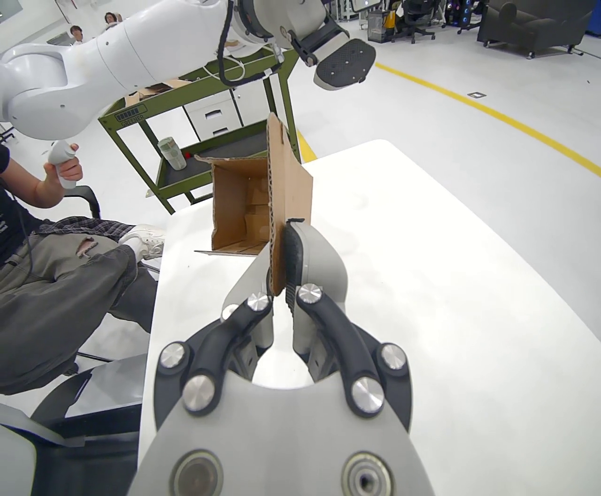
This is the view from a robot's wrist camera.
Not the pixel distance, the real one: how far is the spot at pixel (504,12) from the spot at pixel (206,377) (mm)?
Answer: 3426 mm
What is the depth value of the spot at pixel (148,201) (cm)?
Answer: 166.0 cm
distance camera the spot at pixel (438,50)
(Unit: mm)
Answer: 2385 mm
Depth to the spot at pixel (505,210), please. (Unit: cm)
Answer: 103.8 cm
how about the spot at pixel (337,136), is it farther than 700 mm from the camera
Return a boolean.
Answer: true
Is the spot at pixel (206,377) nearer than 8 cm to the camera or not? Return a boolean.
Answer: true
